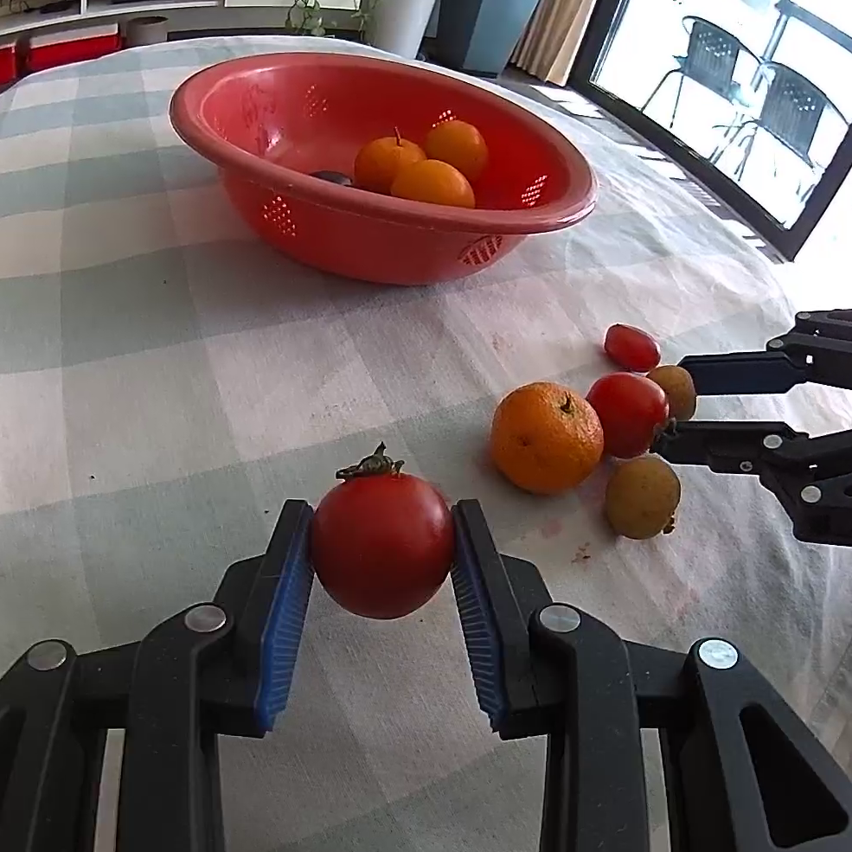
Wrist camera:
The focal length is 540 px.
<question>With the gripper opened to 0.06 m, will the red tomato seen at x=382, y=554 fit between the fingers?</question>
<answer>Yes.</answer>
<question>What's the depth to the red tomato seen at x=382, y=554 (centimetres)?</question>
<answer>10.3 cm.</answer>
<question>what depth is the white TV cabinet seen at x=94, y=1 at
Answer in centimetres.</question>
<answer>134.0 cm.</answer>
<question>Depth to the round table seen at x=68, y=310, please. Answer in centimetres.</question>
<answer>17.9 cm.</answer>
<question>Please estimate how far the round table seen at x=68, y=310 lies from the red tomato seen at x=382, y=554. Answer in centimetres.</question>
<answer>15.5 cm.</answer>
